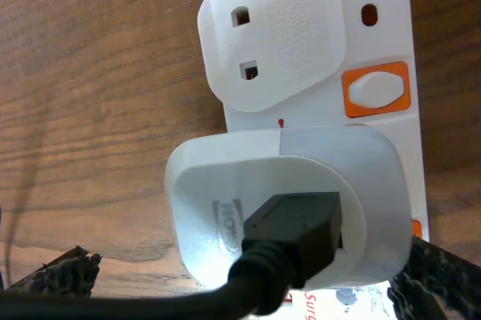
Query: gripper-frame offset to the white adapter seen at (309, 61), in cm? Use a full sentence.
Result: In the end effector's own frame, reaching the white adapter seen at (309, 61) takes a move of 2.8 centimetres to the right, 6.1 centimetres up and 2.6 centimetres forward.
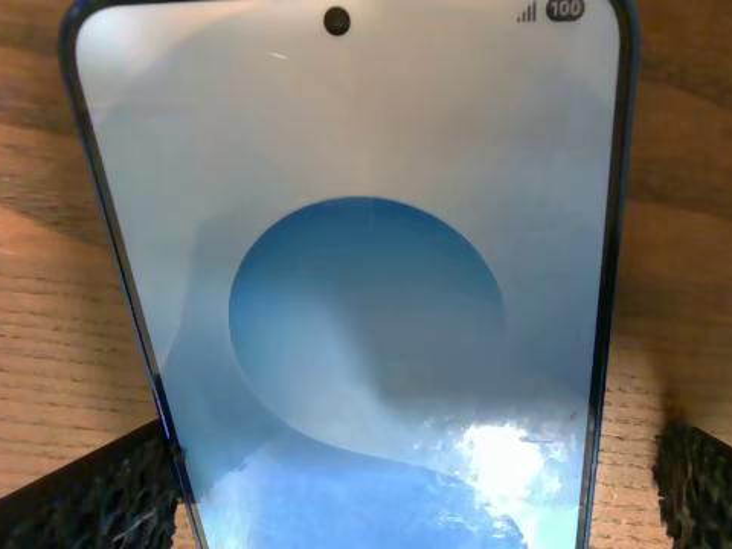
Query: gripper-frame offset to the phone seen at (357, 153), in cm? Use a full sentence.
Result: In the end effector's own frame, reaching the phone takes a move of 1.0 centimetres to the left, 5.6 centimetres up and 0.5 centimetres forward.
